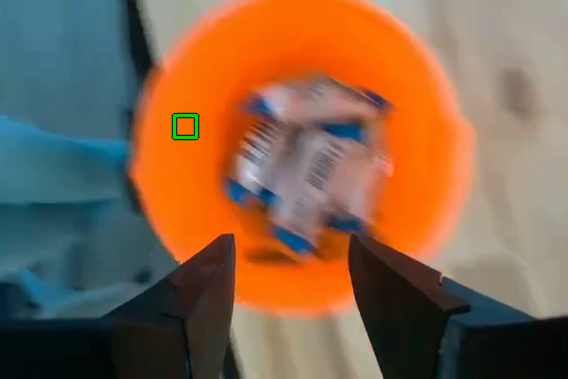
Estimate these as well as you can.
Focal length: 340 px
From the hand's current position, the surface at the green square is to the left.
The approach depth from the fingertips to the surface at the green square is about 4 inches.
